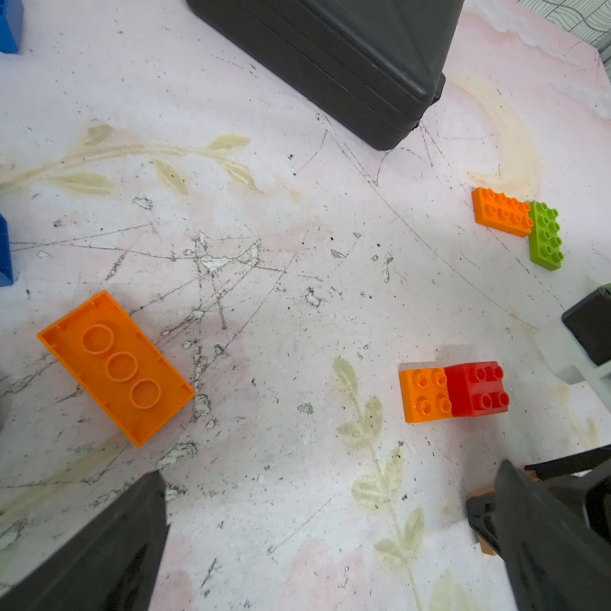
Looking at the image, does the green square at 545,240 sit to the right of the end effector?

yep

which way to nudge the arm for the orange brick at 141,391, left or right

left

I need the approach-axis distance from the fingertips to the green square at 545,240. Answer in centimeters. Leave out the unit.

26.0

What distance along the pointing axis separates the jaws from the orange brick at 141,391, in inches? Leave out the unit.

2.4

